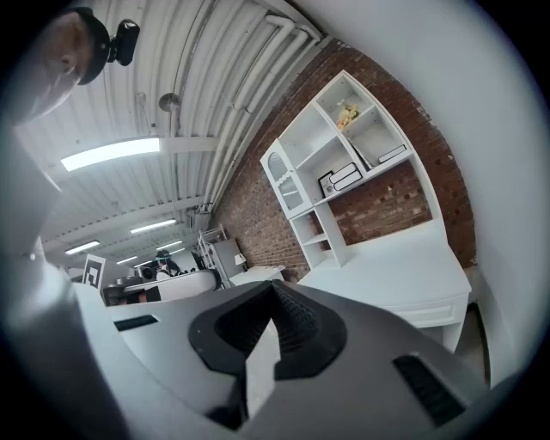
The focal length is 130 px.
Input: How far is the point at x=192, y=200 located from the point at x=194, y=174? (Unit: m) Number only.
Output: 1.09
Input: How far is the point at x=163, y=259 located from the point at x=324, y=169? (Unit: m) Number only.
Output: 2.14
Input: How far is the point at x=186, y=125 located from the point at x=179, y=178? (Unit: m) Number only.
Output: 1.25
Input: What's the camera's distance to the point at x=186, y=125? (Unit: m) Number only.
Output: 1.36
Input: Distance from camera to the point at x=192, y=200 minus distance to the point at x=163, y=259: what is it? (Unit: m) Number only.
Output: 1.82
Input: In terms of distance from the camera, by what margin does the point at x=179, y=178 exceed the point at x=324, y=169? (Unit: m) Number only.
Output: 1.21
Input: Where along the depth axis is the point at x=194, y=174, counting from the camera? (Unit: m) Number only.
Output: 2.37
Input: Determine whether the point at x=215, y=116 is positioned at a distance of less than 3 meters from the camera. Answer yes or no.
Output: yes
